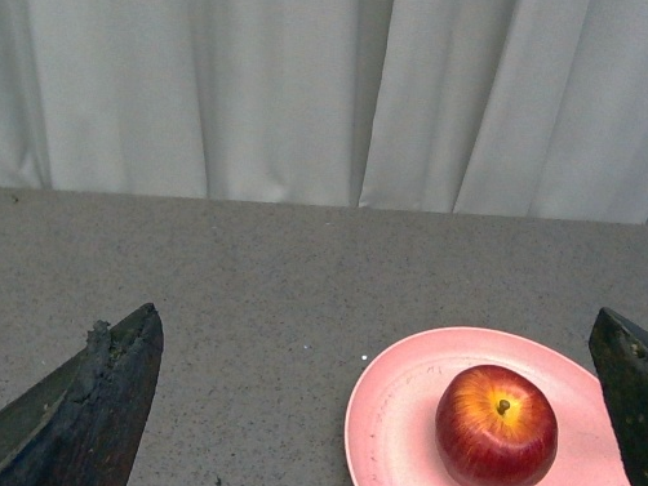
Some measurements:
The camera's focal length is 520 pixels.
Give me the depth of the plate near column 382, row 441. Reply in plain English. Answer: Depth: 39.5 cm.
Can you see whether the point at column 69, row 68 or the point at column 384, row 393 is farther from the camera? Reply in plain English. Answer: I'd go with the point at column 69, row 68.
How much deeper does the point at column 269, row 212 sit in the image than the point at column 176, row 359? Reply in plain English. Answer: Roughly 21.0 cm farther from the camera.
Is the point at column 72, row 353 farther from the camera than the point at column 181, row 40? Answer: No.
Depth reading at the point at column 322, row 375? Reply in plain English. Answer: 45.2 cm, roughly.
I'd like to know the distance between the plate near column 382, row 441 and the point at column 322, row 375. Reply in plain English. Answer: They're about 8.1 cm apart.
